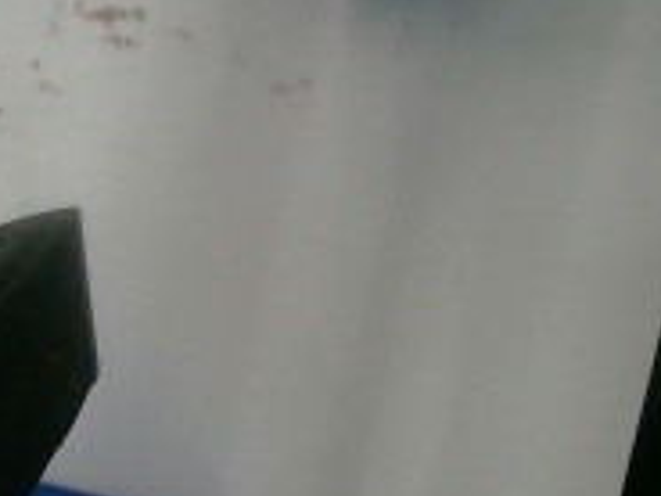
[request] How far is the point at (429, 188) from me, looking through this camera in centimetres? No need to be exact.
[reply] 32 cm
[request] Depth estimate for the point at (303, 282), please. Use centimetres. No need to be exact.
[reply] 33 cm
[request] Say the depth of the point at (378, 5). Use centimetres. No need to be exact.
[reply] 32 cm
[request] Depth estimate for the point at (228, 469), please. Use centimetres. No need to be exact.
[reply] 34 cm
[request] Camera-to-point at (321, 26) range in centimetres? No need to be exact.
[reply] 32 cm
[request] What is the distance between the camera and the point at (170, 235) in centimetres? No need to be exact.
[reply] 33 cm
